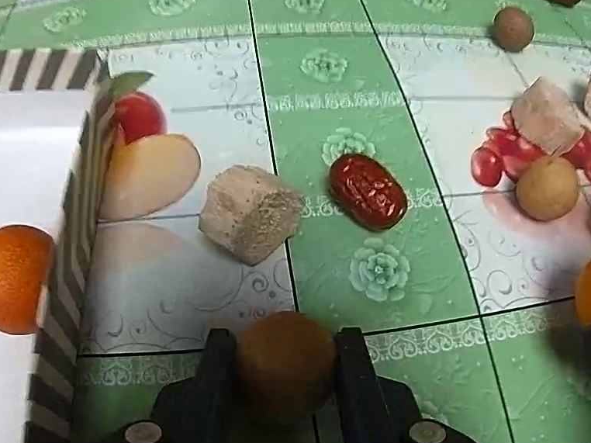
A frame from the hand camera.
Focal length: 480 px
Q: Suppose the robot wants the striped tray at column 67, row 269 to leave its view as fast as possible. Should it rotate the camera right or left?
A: right
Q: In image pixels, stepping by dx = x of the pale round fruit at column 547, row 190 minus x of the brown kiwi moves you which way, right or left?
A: right
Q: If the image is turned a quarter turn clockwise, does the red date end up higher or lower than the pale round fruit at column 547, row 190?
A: higher
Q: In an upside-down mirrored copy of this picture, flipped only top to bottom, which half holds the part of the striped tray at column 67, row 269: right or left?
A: left
